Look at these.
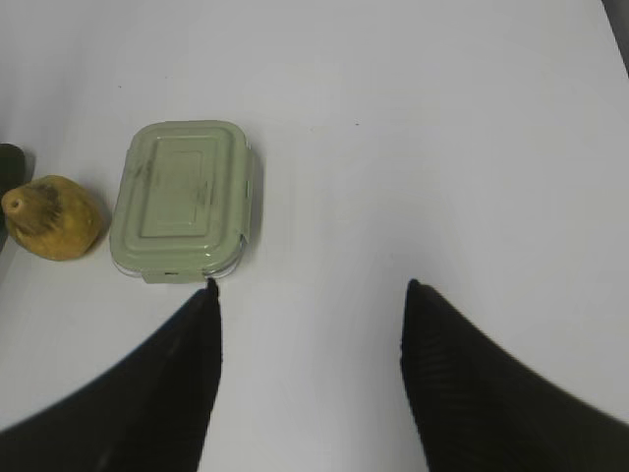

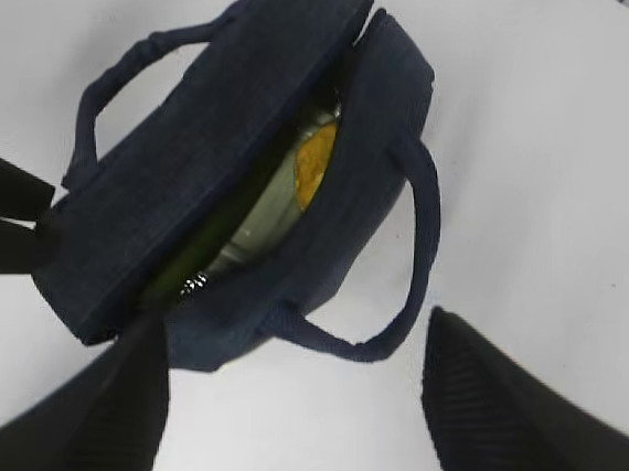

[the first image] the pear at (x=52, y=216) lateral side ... Left
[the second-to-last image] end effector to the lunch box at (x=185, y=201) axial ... 25.8 cm
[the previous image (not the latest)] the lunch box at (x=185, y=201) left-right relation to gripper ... Left
